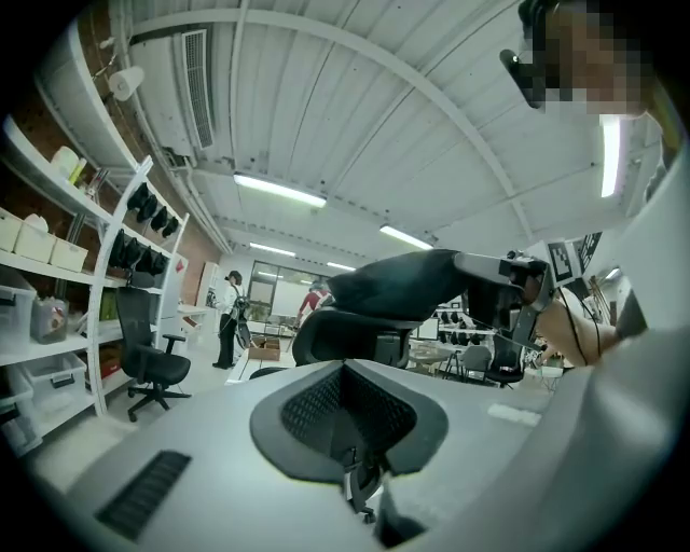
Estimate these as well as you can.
The distance from the camera to the spot at (x=467, y=336) is 2.78 meters.
Looking through the camera, the spot at (x=482, y=247) is about 3.20 meters away.
Between the spot at (x=196, y=231) and the spot at (x=458, y=211), the one closer to the camera is the spot at (x=458, y=211).
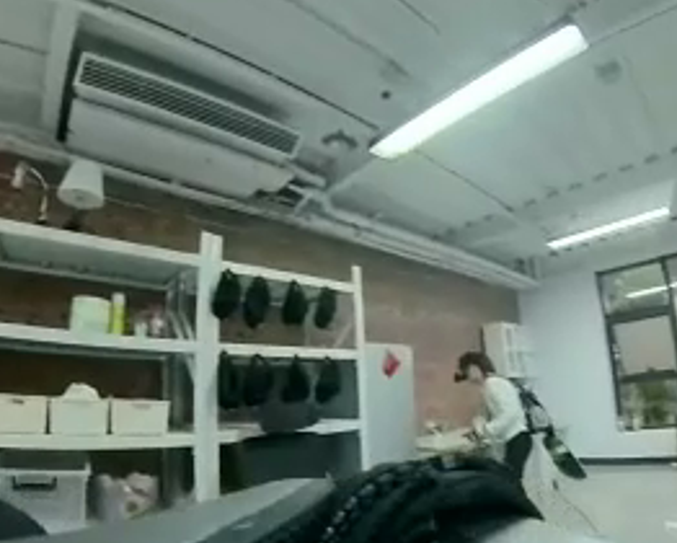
The distance from the camera to the spot at (x=489, y=27) is 1.80 meters.
Looking through the camera, the spot at (x=593, y=500) is about 2.98 meters away.
Between the spot at (x=244, y=267) and the spot at (x=270, y=200), the one closer to the camera is the spot at (x=244, y=267).
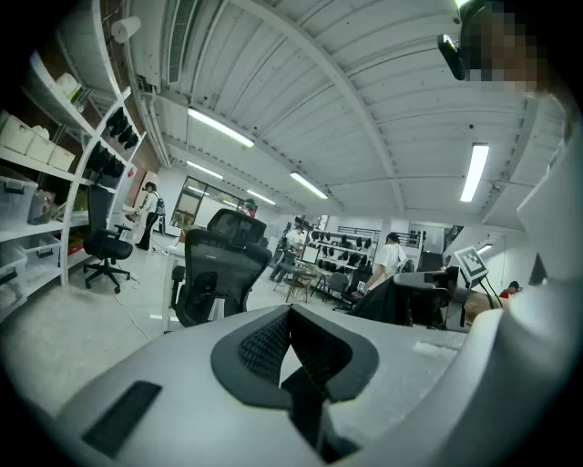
The distance from the camera to the spot at (x=414, y=182) is 2.15 meters.
Looking through the camera, the spot at (x=255, y=295) is about 2.46 meters away.
Between the spot at (x=223, y=169) and the spot at (x=213, y=190), the one closer to the camera is the spot at (x=223, y=169).
